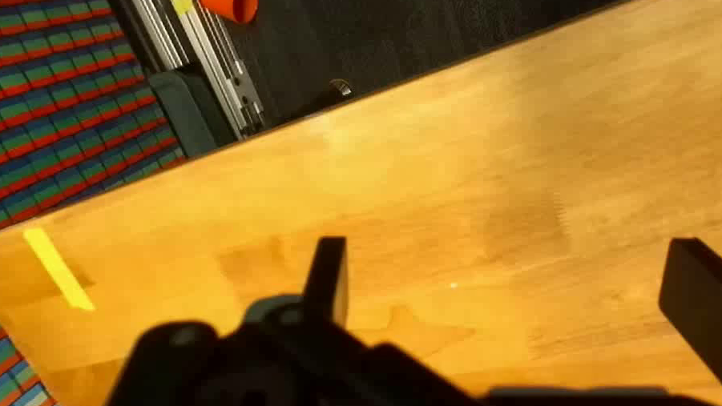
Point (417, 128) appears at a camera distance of 15.0 inches.
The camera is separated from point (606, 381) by 16.1 inches.
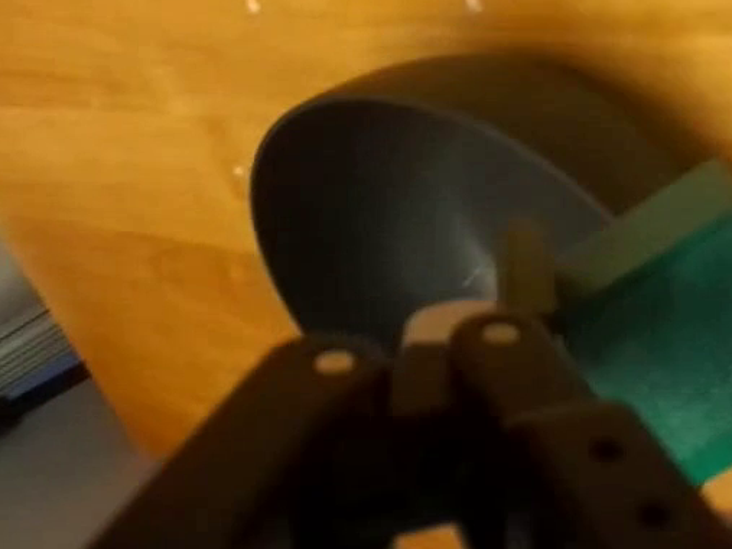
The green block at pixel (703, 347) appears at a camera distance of 5.5 inches.
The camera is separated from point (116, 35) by 18.5 inches.
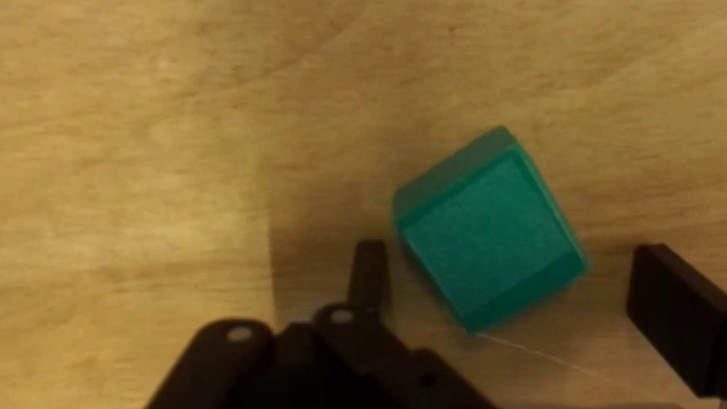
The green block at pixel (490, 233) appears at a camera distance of 5.4 inches.
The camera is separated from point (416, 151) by 6.2 inches.
